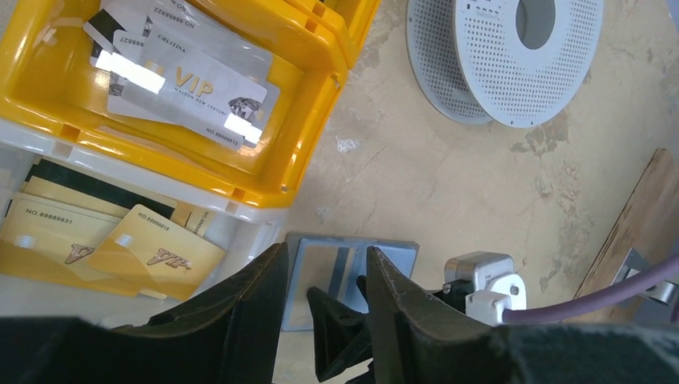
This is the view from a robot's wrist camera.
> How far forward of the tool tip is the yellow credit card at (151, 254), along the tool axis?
58 millimeters
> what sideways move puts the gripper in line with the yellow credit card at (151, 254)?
137 millimeters left
